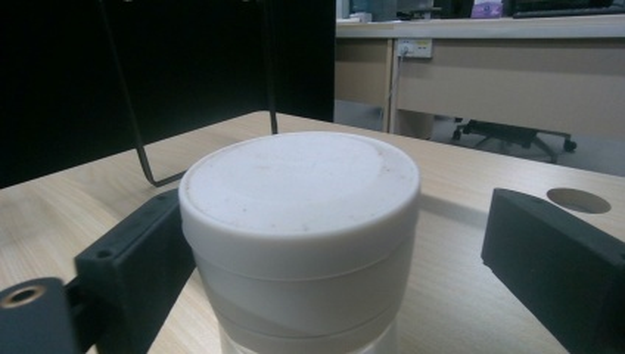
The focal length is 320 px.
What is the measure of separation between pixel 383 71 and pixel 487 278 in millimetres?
1428

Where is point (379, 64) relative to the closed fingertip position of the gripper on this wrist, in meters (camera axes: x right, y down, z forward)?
(0.310, -0.537, 1.393)

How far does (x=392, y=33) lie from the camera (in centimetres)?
140.2

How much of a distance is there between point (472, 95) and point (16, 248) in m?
1.407

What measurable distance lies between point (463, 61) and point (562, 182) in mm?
1112

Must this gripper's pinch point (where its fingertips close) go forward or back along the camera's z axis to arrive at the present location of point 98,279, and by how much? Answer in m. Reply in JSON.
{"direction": "back", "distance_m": 0.052}

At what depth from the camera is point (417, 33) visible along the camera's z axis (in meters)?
1.331

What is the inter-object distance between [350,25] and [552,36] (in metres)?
0.817

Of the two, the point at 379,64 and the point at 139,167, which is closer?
the point at 139,167

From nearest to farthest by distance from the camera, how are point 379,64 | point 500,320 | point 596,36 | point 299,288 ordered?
1. point 299,288
2. point 500,320
3. point 596,36
4. point 379,64

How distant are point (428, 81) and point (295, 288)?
1477mm

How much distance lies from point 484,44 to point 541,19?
0.182m

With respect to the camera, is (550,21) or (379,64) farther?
(379,64)

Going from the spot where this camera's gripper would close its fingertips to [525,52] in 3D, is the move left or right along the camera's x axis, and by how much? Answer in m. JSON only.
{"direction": "right", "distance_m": 0.740}

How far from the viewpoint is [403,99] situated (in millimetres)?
1494

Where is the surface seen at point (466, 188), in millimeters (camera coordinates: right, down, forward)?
(154, 11, 318)

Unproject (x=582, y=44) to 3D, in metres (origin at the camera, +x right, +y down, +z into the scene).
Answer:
(0.860, -0.419, 1.011)

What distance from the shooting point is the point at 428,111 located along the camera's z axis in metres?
1.438

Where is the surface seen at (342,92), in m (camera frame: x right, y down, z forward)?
(0.165, -0.452, 1.709)

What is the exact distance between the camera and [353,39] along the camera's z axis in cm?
155.1

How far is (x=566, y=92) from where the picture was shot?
108.0 centimetres

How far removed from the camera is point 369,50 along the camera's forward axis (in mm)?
1515

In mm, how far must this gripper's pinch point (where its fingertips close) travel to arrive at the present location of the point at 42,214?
384

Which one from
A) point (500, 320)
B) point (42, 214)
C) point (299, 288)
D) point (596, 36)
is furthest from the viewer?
point (596, 36)

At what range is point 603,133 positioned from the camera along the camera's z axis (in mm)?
1057

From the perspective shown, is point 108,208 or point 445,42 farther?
point 445,42

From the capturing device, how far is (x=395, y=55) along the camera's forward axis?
1434mm
